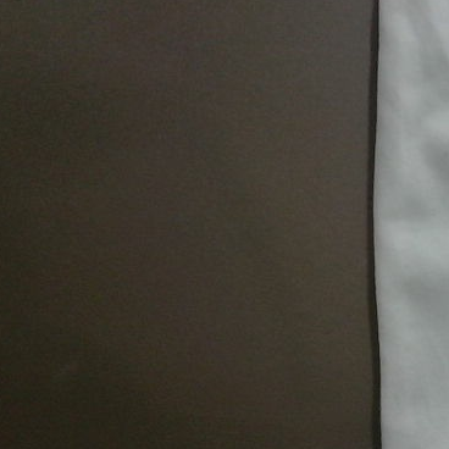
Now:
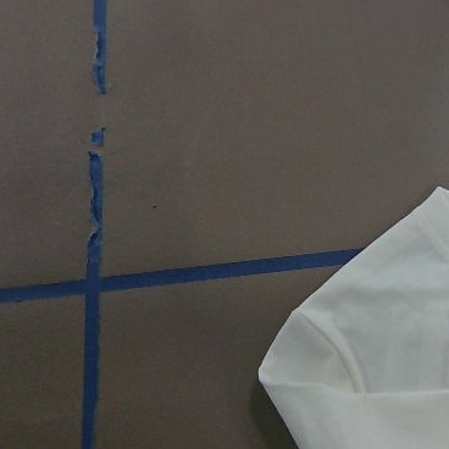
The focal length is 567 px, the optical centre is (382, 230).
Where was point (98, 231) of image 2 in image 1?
out of view
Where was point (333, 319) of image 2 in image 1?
out of view
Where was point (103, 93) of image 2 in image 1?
out of view
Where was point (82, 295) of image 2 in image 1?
out of view
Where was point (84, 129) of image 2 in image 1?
out of view
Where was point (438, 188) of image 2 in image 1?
out of view
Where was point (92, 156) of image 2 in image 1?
out of view
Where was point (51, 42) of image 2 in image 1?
out of view
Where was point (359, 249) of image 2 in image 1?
out of view
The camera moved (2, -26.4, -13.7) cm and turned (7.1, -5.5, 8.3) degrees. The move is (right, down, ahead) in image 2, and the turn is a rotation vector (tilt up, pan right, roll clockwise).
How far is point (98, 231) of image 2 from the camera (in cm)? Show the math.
Same point in image 1: out of view, so can't triangulate
Estimated depth: about 39.2 cm
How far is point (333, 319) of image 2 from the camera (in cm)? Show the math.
Same point in image 1: out of view, so can't triangulate
Estimated depth: about 37.8 cm
